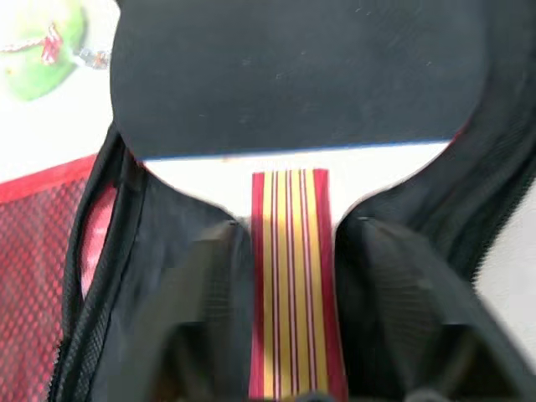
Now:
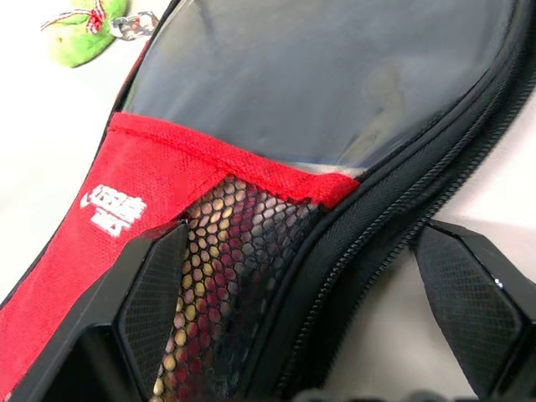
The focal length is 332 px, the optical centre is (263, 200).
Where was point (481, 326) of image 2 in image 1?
on the gripper
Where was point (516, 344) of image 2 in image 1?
on the gripper
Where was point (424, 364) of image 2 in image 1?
out of view
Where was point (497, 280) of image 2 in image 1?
on the gripper
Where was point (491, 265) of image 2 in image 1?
on the gripper
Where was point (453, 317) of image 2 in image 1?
on the gripper
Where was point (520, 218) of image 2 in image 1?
out of view
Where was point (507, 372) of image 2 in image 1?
on the gripper
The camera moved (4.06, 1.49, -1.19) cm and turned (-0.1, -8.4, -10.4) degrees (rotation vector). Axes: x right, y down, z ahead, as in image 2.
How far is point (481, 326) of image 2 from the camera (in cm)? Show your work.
Same point in image 1: it moves with the camera, so can't triangulate
Estimated depth ~ 6.9 cm
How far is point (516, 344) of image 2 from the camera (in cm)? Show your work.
Same point in image 1: it moves with the camera, so can't triangulate
Estimated depth ~ 6.1 cm
